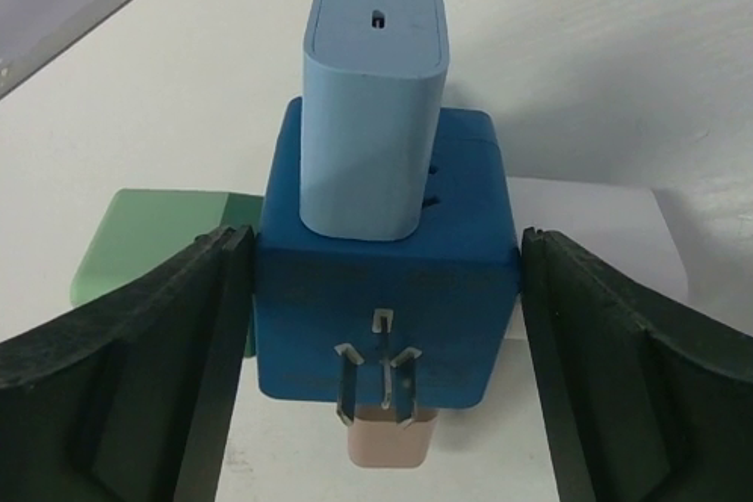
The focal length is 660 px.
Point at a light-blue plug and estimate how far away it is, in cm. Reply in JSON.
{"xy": [372, 108], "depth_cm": 11.3}
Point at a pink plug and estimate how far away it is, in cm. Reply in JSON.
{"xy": [390, 445], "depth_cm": 18.6}
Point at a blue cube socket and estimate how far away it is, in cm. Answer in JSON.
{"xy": [383, 266], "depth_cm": 13.1}
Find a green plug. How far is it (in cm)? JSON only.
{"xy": [156, 244], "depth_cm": 16.3}
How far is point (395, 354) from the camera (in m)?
0.145
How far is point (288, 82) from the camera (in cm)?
29.9
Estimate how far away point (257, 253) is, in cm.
13.3
